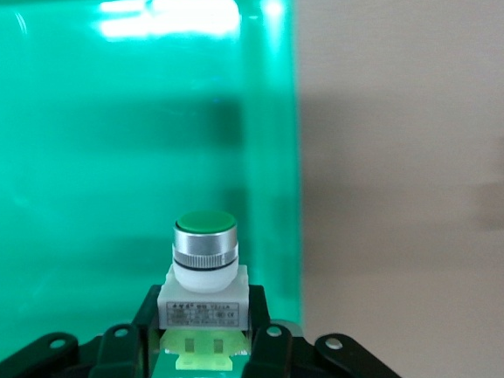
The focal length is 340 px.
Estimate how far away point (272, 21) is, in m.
0.178
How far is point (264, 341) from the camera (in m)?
0.111
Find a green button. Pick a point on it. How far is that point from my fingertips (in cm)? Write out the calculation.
Where the fingertips would meet: pixel (205, 304), depth: about 16.4 cm
Green button: pixel (202, 221), depth: about 14.3 cm
Ahead = object depth - fingertip depth = 14.3 - 16.4 = -2.1 cm
Right of the fingertips: about 0.0 cm
Down from the fingertips: about -4.3 cm
Straight-line distance = sqrt(ahead^2 + right^2 + down^2) = sqrt((-2.1)^2 + 0.0^2 + (-4.3)^2) = 4.8 cm
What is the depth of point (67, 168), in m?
0.207
